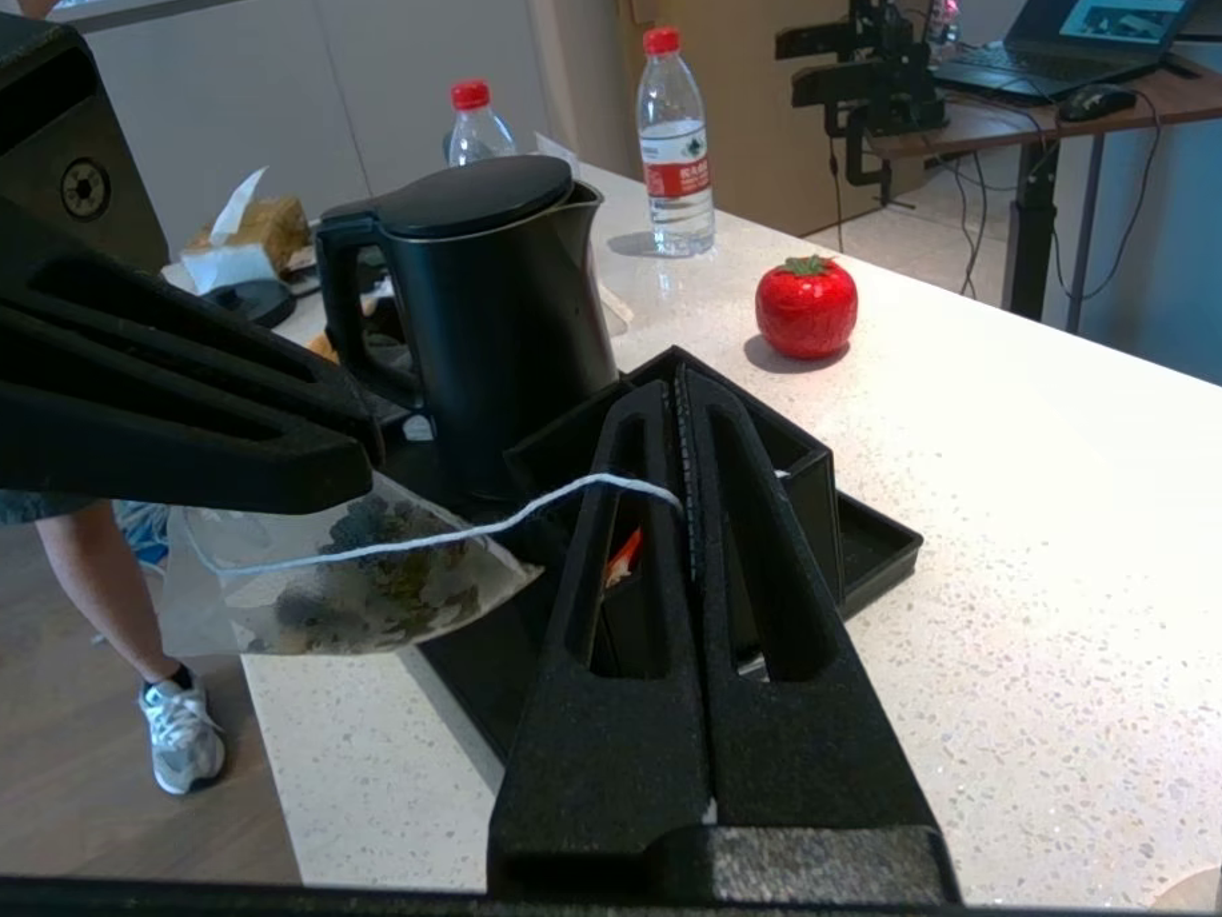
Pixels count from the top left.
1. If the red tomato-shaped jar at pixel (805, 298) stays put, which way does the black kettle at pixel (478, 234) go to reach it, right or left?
right
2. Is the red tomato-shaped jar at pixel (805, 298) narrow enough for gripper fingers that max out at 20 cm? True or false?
True
